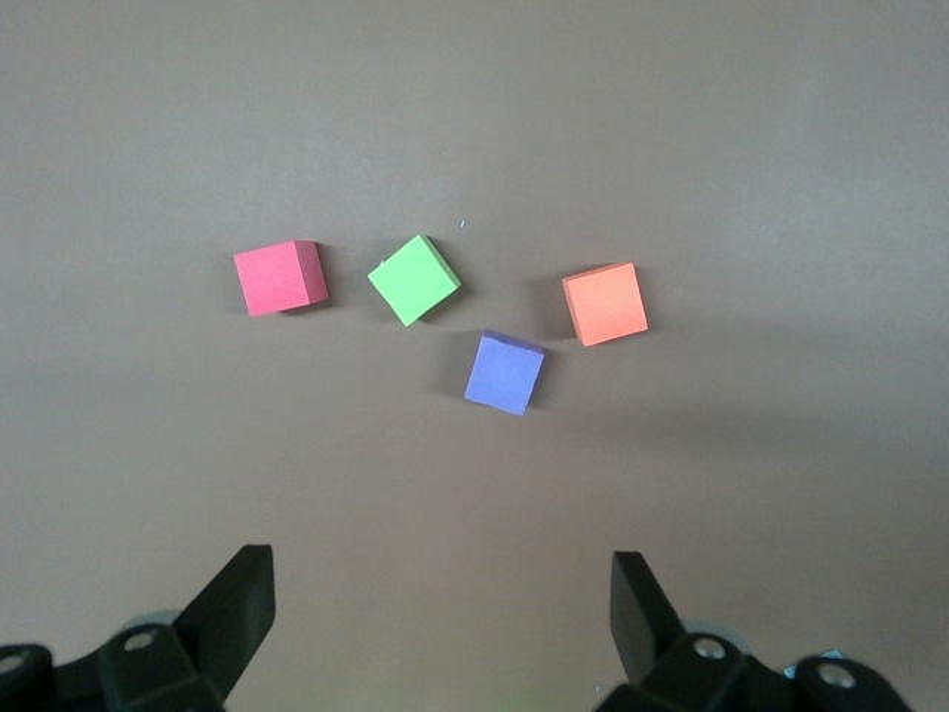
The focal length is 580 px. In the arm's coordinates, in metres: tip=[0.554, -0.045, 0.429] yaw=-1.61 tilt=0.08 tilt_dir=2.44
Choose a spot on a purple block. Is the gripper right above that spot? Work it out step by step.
Purple block: pixel (506, 371)
Going straight down, the gripper lands at: (488, 368)
Gap right in the image ≈ 0.016 m
Gap up in the image ≈ -0.003 m
Image right, in the arm's axes = (cos(yaw), sin(yaw)) = (cos(-1.61), sin(-1.61)) = (-0.039, -0.999)
Image up, in the arm's axes = (-sin(yaw), cos(yaw)) = (0.999, -0.039)
Move = gap right × image right + gap up × image up = 0.016 × (-0.039, -0.999) + (-0.003) × (0.999, -0.039) = (-0.004, -0.016) m
Goal = tip + move = (0.554, -0.045) + (-0.004, -0.016) = (0.550, -0.061) m
Distance to move = √((-0.004)² + (-0.016)²) = 0.016 m
Lined up (within 0.02 m)? 0.016 < 0.02, so yes
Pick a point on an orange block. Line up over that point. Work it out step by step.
Orange block: pixel (604, 300)
Going straight down, the gripper lands at: (488, 368)
Gap right in the image ≈ 0.105 m
Gap up in the image ≈ 0.061 m
Image right, in the arm's axes = (cos(yaw), sin(yaw)) = (cos(-1.61), sin(-1.61)) = (-0.039, -0.999)
Image up, in the arm's axes = (-sin(yaw), cos(yaw)) = (0.999, -0.039)
Move = gap right × image right + gap up × image up = 0.105 × (-0.039, -0.999) + 0.061 × (0.999, -0.039) = (0.057, -0.107) m
Goal = tip + move = (0.554, -0.045) + (0.057, -0.107) = (0.611, -0.152) m
Distance to move = √(0.057² + (-0.107)²) = 0.121 m
Lined up before the move (within 0.02 m)? 0.121 ≥ 0.02, so no
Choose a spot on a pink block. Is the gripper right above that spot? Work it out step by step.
Pink block: pixel (282, 275)
Going straight down, the gripper lands at: (488, 368)
Gap right in the image ≈ -0.187 m
Gap up in the image ≈ 0.089 m
Image right, in the arm's axes = (cos(yaw), sin(yaw)) = (cos(-1.61), sin(-1.61)) = (-0.039, -0.999)
Image up, in the arm's axes = (-sin(yaw), cos(yaw)) = (0.999, -0.039)
Move = gap right × image right + gap up × image up = -0.187 × (-0.039, -0.999) + 0.089 × (0.999, -0.039) = (0.096, 0.183) m
Goal = tip + move = (0.554, -0.045) + (0.096, 0.183) = (0.650, 0.138) m
Distance to move = √(0.096² + 0.183²) = 0.207 m
Lined up (within 0.02 m)? 0.207 ≥ 0.02, so no
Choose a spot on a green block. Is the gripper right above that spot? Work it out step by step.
Green block: pixel (412, 281)
Going straight down, the gripper lands at: (488, 368)
Gap right in the image ≈ -0.067 m
Gap up in the image ≈ 0.081 m
Image right, in the arm's axes = (cos(yaw), sin(yaw)) = (cos(-1.61), sin(-1.61)) = (-0.039, -0.999)
Image up, in the arm's axes = (-sin(yaw), cos(yaw)) = (0.999, -0.039)
Move = gap right × image right + gap up × image up = -0.067 × (-0.039, -0.999) + 0.081 × (0.999, -0.039) = (0.084, 0.064) m
Goal = tip + move = (0.554, -0.045) + (0.084, 0.064) = (0.638, 0.019) m
Distance to move = √(0.084² + 0.064²) = 0.106 m
Lined up (within 0.02 m)? 0.106 ≥ 0.02, so no
